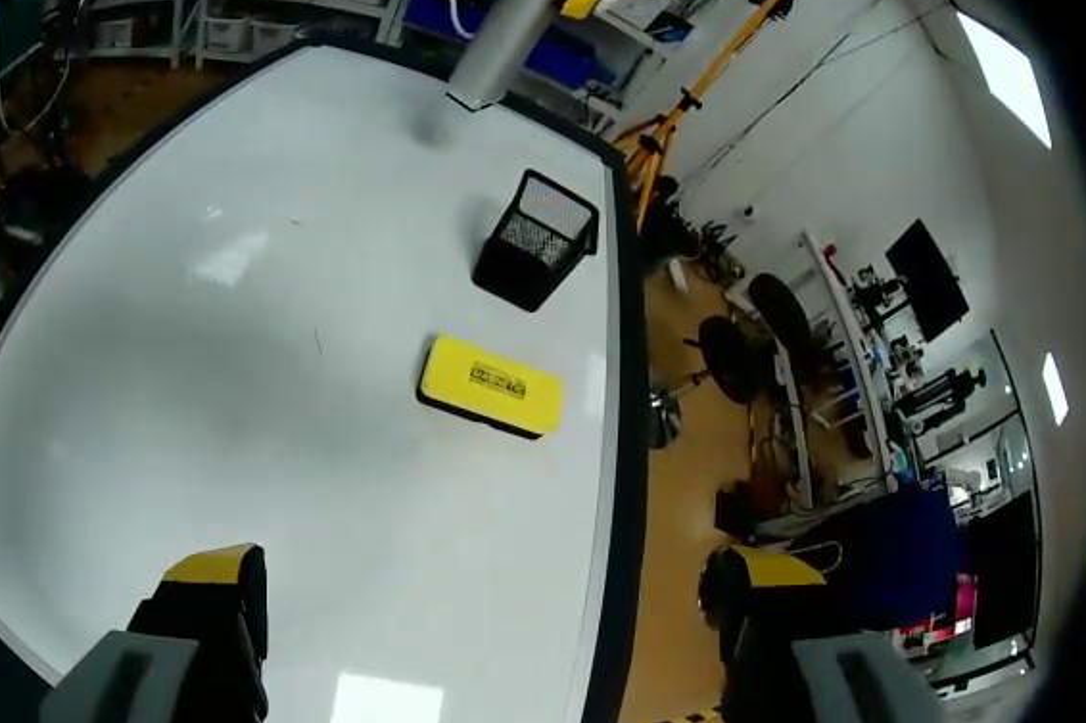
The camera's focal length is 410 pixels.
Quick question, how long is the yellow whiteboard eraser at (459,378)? about 11.1 centimetres
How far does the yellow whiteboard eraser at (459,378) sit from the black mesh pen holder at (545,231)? about 13.3 centimetres
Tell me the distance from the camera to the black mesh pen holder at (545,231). about 30.0 centimetres
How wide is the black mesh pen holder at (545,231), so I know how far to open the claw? about 7.1 centimetres
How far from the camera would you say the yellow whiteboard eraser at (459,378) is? about 29.4 centimetres
